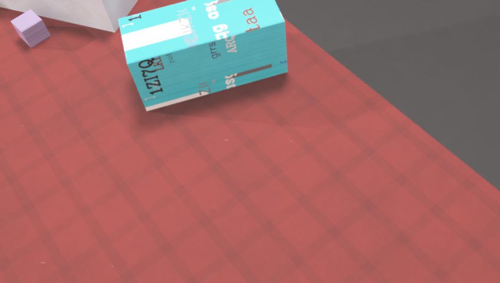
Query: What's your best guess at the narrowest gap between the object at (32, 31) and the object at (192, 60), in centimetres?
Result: 10.2
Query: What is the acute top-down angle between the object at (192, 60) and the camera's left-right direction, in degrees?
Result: 16
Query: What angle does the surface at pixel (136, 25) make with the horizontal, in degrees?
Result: 0
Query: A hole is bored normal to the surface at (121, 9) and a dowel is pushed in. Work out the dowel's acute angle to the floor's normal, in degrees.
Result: 90
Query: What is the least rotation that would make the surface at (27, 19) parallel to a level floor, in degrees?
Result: 0
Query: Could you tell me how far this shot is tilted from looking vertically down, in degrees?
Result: 35
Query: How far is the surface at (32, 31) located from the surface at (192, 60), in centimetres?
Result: 17.9
